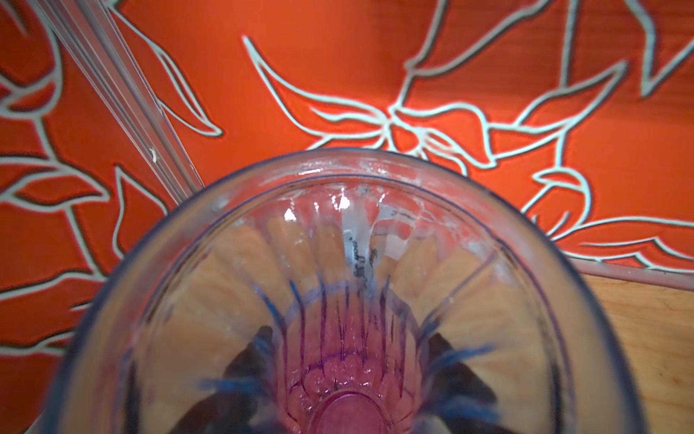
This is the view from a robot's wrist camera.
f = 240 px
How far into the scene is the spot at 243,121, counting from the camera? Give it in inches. About 11.7 inches
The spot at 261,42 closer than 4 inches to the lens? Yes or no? No
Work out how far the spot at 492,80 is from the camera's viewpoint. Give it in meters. About 0.215 meters
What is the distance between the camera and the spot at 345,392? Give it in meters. About 0.124 meters
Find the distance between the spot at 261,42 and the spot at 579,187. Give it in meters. About 0.361 meters
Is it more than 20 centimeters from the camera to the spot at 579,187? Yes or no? Yes
